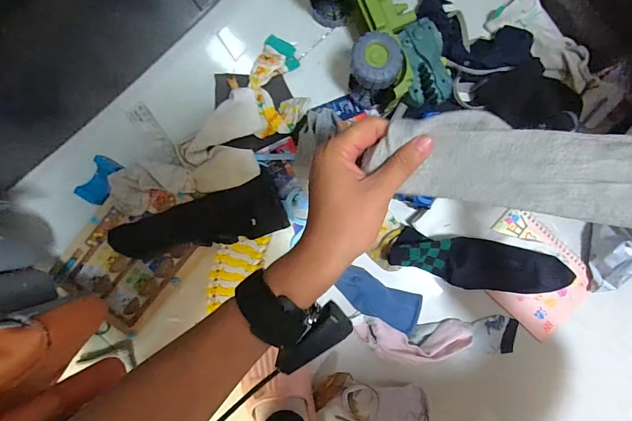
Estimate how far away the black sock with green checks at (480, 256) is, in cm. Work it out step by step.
Edge pixels: (388, 250), (574, 281)
Physical size ≈ 26.7 cm
Size in pixels = sqrt((574 - 388)^2 + (281 - 250)^2) = 189 px
Focal length ≈ 360 px
Distance = focal length * physical size / size in pixels = 360 * 26.7 / 189 = 50.9 cm
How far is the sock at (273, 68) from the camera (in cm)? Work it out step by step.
Edge pixels: (271, 45), (284, 135)
Physical size ≈ 12.3 cm
Size in pixels = sqrt((284 - 271)^2 + (135 - 45)^2) = 91 px
Distance = focal length * physical size / size in pixels = 360 * 12.3 / 91 = 48.7 cm
